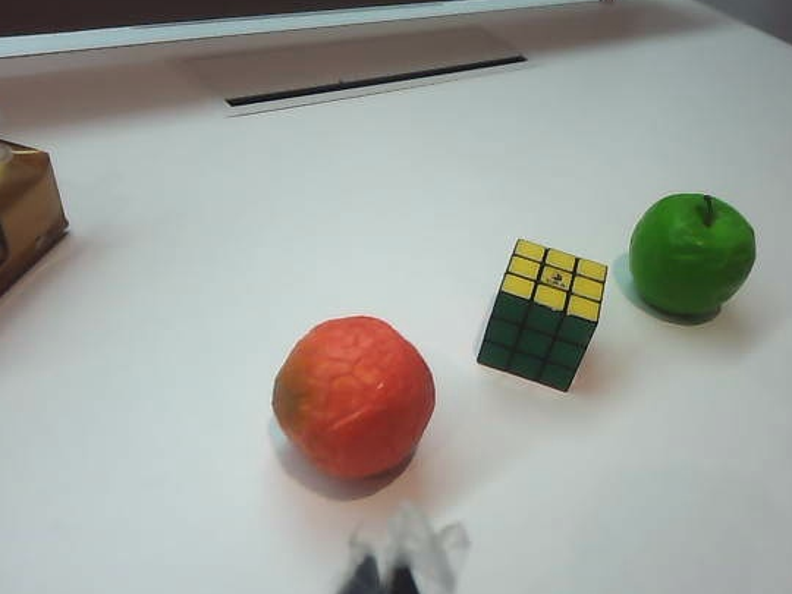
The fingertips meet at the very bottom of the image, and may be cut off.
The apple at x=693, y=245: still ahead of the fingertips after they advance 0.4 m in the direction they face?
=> Nope
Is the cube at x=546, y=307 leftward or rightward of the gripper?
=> right
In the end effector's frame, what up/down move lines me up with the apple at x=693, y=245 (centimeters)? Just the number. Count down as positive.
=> 8.5
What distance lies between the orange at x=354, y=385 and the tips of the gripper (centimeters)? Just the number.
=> 19.3
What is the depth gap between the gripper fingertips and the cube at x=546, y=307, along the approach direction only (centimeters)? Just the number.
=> 25.6
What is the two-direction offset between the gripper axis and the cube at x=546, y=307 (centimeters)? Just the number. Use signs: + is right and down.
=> (6.1, 9.0)
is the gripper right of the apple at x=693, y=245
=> Nope
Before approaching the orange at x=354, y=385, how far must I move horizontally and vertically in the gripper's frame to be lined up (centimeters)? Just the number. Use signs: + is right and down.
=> (-3.2, 8.3)
